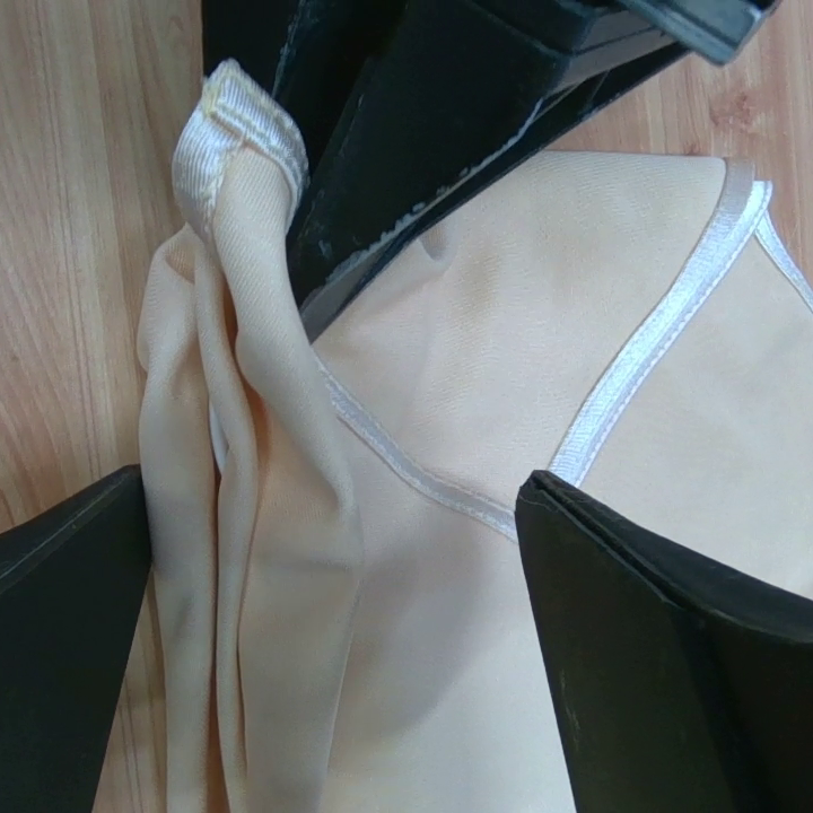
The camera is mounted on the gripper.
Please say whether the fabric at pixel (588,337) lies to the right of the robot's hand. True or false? True.
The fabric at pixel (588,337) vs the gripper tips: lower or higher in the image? Higher.
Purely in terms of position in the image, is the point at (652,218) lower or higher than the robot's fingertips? Higher.
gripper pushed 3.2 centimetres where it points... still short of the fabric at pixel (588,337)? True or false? True.
